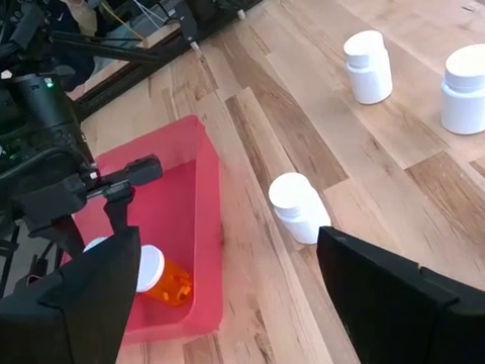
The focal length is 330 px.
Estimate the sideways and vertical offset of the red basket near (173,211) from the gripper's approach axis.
left 5.0 cm, down 13.3 cm
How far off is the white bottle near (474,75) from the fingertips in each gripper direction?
right 19.8 cm, up 4.5 cm, forward 16.8 cm
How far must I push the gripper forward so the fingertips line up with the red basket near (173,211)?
approx. 29.8 cm
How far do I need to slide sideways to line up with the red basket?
left 5.0 cm
